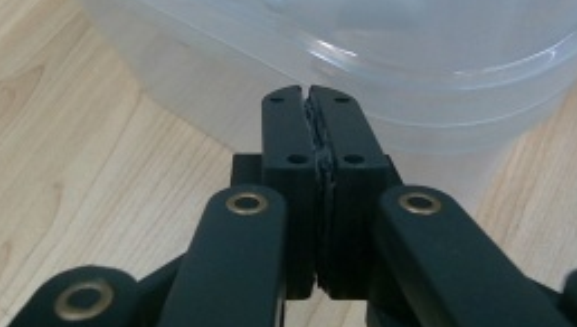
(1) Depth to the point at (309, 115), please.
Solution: The depth is 110 mm.
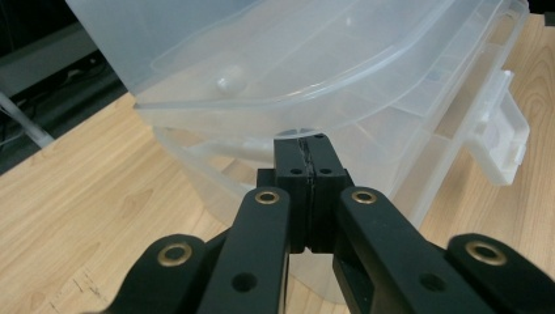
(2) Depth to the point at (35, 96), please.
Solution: The depth is 1628 mm.
